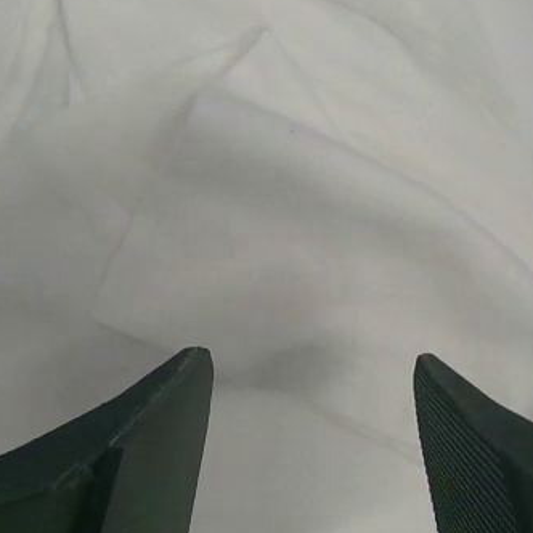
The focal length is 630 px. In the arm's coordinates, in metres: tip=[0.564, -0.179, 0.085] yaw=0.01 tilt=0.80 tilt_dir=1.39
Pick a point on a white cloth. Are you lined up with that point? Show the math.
White cloth: at (355, 140)
Where the gripper would land if lowered vertically: (276, 327)
Offset right in the image ~ 0.026 m
Offset up in the image ~ 0.060 m
Image right, in the arm's axes = (cos(yaw), sin(yaw)) = (cos(0.01), sin(0.01)) = (1.000, 0.010)
Image up, in the arm's axes = (-sin(yaw), cos(yaw)) = (-0.010, 1.000)
Move = offset right * image right + offset up * image up = 0.026 * (1.000, 0.010) + 0.060 * (-0.010, 1.000) = (0.025, 0.060) m
New position = tip + move = (0.564, -0.179) + (0.025, 0.060) = (0.589, -0.119) m
Distance to move = sqrt(0.025**2 + 0.060**2) = 0.065 m
Lined up (within 0.02 m)? 0.065 >= 0.02, so no
